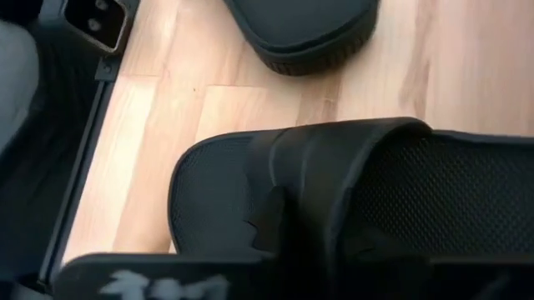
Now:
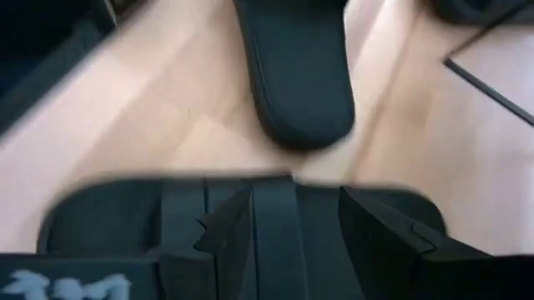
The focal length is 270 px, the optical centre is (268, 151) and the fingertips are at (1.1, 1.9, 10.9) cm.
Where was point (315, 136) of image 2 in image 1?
[321, 39]
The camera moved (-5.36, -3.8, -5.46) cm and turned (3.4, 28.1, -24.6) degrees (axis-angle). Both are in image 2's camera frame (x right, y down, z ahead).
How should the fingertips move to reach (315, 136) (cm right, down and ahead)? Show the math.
In image 1: (321, 39)
Lens distortion: small
Corrected for the turn = (321, 39) rotated by (-3.4, -28.1, 24.6) degrees = (228, 62)
Parallax in x = 228 − 315 = -87 px
Pixels from centre = 228 − 268 = -40 px
Depth = (focal length × move right − pixels from centre × move ahead) / parallax = (270 × (-5.36) − (-40) × (-5.46)) / (-87) = (-1447.2 − 218.4) / (-87) = -1665.6 / (-87) = 19.1 cm
Right of the camera = (x − centre x) × depth / focal length = (315 − 268) × 19.1 / 270 = 3.3 cm
Down from the camera = (y − centre y) × depth / focal length = (136 − 151) × 19.1 / 270 = -1.1 cm
From the fingertips = (right, down, depth) − fingertips = (3.3, -1.1, 19.1) − (1.1, 1.9, 10.9) = (2.2, -3.0, 8.2) cm
Is that point where the fingertips would close? no
